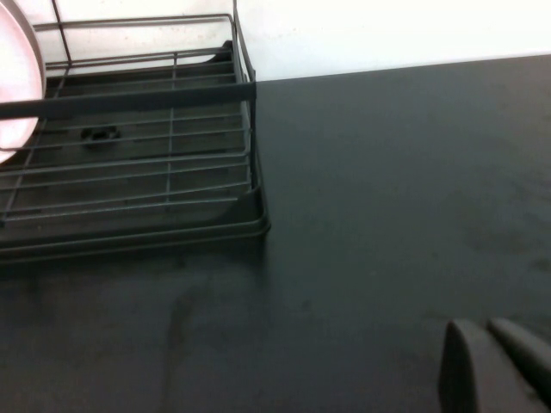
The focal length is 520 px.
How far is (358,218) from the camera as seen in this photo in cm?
43.3

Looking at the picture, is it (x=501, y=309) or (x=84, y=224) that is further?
(x=84, y=224)

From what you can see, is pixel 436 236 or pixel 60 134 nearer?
pixel 436 236

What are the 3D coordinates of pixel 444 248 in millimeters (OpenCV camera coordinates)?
(132, 24, 405)

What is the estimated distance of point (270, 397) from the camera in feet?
1.032

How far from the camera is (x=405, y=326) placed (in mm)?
352

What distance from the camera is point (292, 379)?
32.4 cm

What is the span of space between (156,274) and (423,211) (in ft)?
0.732

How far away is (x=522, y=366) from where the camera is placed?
0.094 metres

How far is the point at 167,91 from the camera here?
33.8 centimetres

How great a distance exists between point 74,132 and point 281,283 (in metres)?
0.285

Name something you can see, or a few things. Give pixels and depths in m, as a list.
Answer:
- rack (155,99): 0.338 m

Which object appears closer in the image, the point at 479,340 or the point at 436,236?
the point at 479,340

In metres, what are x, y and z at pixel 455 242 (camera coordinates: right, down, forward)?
(0.142, 0.019, 0.410)

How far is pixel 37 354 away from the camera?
34.0 centimetres

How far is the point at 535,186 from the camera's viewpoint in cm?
46.0

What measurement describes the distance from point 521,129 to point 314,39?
10.59 inches

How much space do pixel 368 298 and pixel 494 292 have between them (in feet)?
0.294
